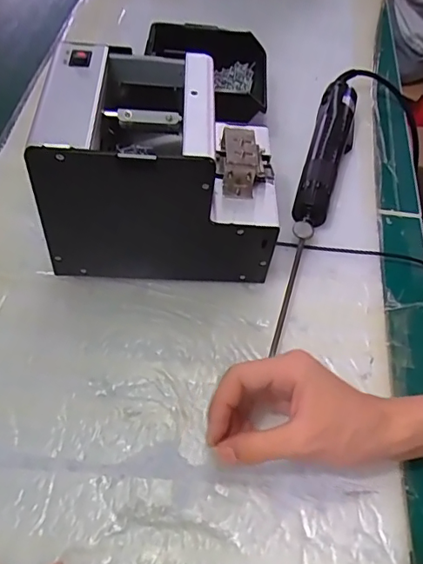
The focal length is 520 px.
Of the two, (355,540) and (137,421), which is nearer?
(355,540)

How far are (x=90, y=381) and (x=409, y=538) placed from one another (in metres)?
0.247

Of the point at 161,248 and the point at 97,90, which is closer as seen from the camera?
the point at 97,90

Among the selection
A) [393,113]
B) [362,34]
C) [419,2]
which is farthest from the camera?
[419,2]

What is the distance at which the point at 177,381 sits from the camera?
0.402 meters

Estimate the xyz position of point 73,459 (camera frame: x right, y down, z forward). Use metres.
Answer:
(-0.095, 0.122, 0.365)

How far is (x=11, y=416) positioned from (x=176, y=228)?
0.595 feet

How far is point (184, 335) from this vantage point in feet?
1.395

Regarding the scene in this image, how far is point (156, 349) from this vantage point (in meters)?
0.415

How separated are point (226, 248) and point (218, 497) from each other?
0.185 metres

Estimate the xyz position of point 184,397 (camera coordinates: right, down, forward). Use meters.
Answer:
(-0.020, 0.087, 0.394)

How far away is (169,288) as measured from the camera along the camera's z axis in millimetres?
449

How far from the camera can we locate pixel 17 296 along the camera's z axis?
438 millimetres

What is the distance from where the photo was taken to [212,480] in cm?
36.2

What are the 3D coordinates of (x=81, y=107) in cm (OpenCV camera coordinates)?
(-9.1, -12.3, 36.6)

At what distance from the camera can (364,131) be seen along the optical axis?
0.587m

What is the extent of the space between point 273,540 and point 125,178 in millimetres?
258

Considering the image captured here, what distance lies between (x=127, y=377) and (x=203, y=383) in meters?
0.058

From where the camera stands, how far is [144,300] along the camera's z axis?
17.35 inches

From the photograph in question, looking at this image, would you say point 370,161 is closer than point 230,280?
No

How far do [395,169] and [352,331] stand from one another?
0.228 metres

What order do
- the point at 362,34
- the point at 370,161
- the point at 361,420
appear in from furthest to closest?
the point at 362,34
the point at 370,161
the point at 361,420

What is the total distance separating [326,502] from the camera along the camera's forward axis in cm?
35.7
